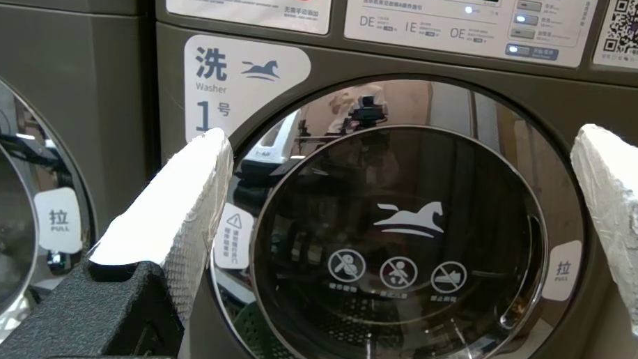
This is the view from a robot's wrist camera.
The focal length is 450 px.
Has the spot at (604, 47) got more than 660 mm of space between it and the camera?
No.
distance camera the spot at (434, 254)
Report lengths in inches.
25
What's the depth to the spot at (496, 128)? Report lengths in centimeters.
55
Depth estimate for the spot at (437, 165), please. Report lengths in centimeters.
58
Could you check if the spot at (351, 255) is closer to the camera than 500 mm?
No.
